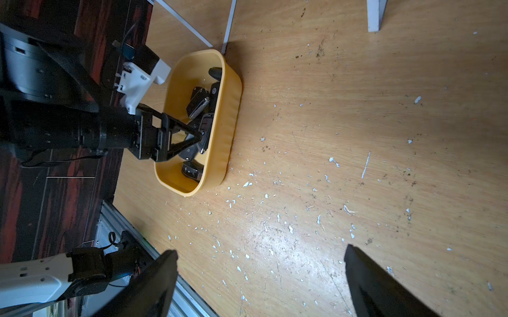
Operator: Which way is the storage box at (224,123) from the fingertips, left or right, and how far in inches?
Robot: 2.3 in left.
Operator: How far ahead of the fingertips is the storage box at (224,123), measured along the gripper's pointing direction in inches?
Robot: ~9.4 in.
